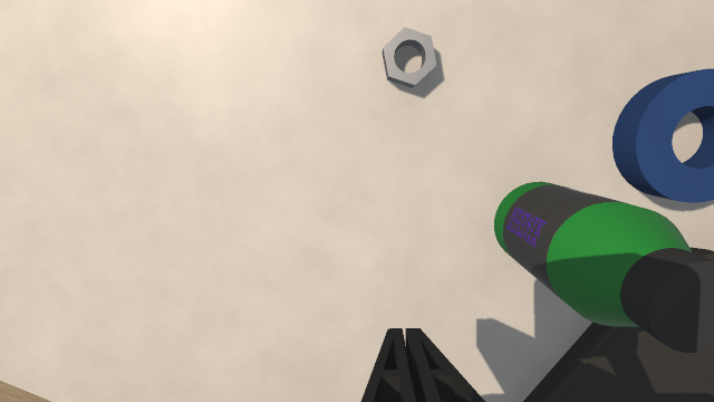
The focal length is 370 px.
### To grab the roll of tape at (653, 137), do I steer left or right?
Right

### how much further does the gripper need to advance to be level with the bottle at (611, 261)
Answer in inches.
0.9 inches

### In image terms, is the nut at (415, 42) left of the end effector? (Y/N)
N

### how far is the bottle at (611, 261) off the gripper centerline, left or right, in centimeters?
Right 7.5 centimeters

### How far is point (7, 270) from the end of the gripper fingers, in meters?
0.266 meters

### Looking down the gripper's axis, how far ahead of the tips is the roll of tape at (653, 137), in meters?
0.095 meters

